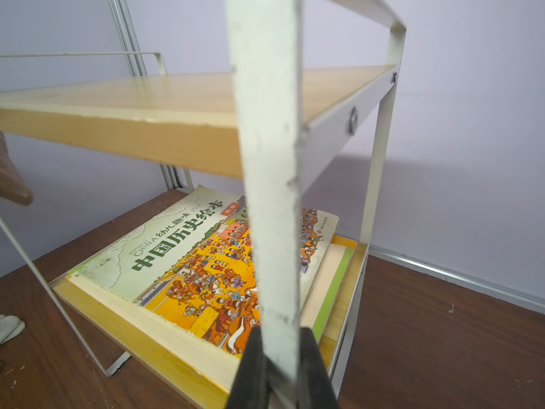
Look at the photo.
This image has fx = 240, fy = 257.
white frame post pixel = (265, 168)
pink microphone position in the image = Not in the image
